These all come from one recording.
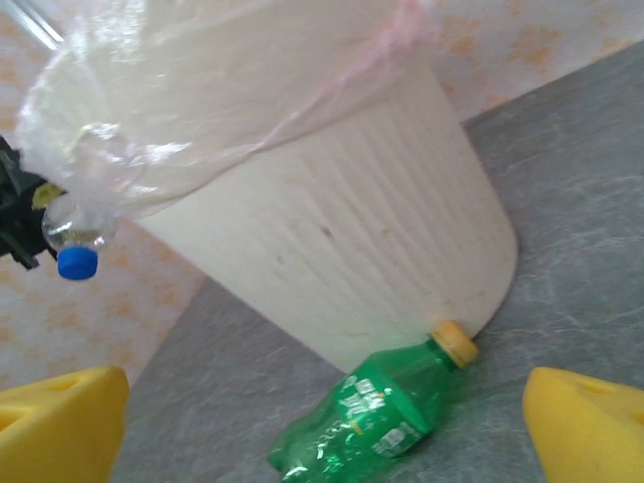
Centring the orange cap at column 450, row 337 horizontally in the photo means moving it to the left.
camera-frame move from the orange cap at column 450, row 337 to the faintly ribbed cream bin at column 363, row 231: 6.0 centimetres to the left, 6.9 centimetres up and 2.8 centimetres back
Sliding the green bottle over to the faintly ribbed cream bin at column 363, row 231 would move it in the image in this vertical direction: up.
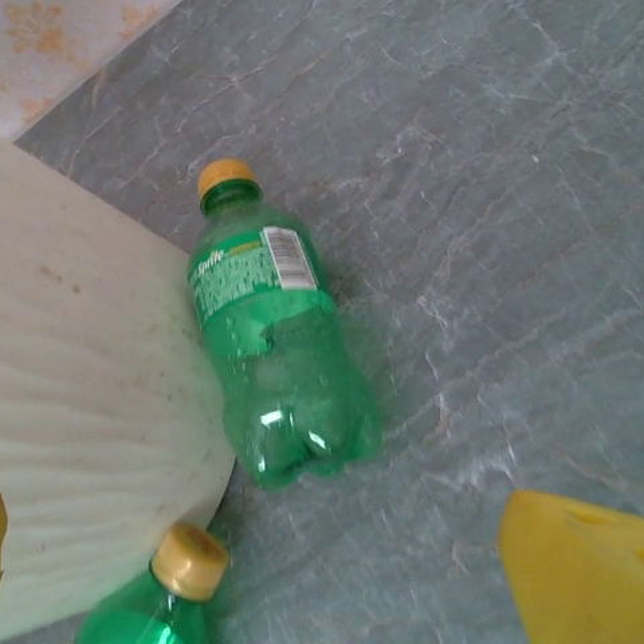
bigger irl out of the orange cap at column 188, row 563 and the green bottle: the green bottle
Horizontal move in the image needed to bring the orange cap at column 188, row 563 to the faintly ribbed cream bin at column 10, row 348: left.
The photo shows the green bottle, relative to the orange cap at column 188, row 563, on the right.
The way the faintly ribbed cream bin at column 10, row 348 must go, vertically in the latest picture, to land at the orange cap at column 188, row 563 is down.
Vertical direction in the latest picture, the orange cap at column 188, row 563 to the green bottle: up.
